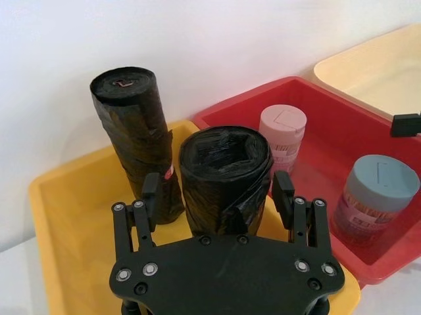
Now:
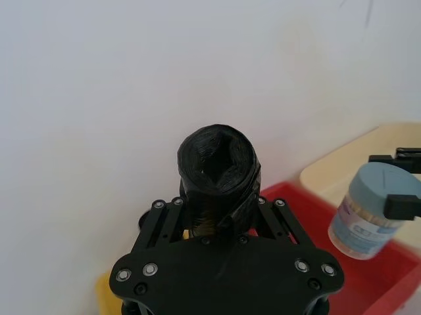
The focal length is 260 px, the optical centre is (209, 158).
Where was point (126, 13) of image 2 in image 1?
out of view
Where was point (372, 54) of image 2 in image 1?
out of view
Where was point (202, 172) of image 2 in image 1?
moved
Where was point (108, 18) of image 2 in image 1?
out of view
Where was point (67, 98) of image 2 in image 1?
out of view
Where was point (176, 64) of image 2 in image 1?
out of view
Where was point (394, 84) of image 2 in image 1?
out of view
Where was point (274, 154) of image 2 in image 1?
[289, 33]
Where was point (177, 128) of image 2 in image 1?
out of view
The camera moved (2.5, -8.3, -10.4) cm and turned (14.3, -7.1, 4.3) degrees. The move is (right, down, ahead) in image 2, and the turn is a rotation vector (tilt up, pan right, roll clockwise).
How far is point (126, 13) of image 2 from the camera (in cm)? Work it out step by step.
Same point in image 1: out of view, so can't triangulate
Depth by eye ≈ 26.9 cm
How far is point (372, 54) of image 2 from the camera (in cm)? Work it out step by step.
Same point in image 1: out of view, so can't triangulate
Depth by eye ≈ 50.7 cm
